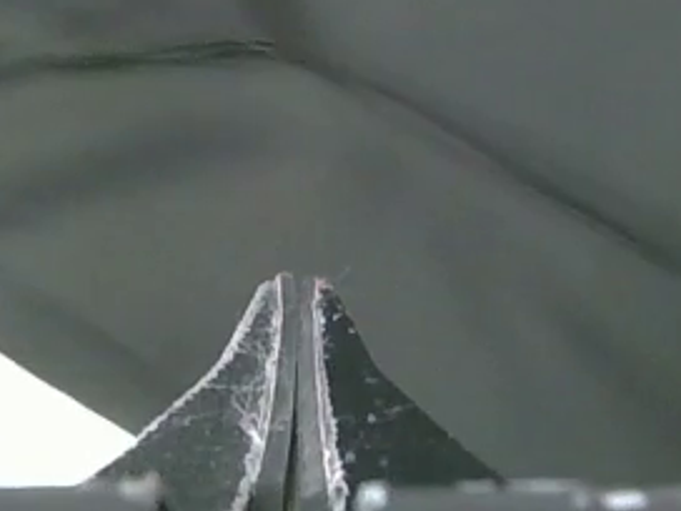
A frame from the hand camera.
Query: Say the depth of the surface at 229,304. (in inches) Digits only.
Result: 11.4
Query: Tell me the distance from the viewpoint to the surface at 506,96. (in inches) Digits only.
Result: 10.8
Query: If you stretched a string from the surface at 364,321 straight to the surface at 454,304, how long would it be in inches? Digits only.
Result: 1.0
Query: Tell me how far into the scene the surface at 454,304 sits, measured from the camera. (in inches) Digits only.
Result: 10.8
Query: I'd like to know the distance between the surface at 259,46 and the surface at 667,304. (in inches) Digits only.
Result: 5.4
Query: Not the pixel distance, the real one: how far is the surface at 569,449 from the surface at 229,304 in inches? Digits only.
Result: 4.1
